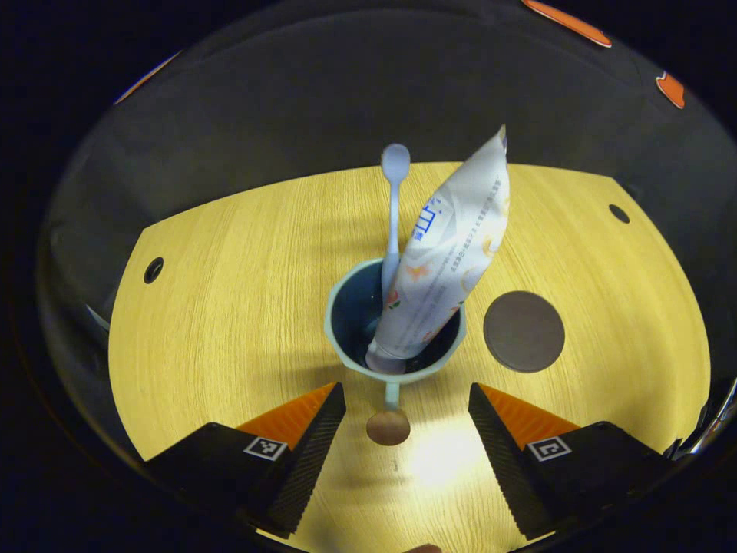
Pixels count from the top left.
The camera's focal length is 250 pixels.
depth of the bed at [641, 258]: Not in view.
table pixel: [223, 307]
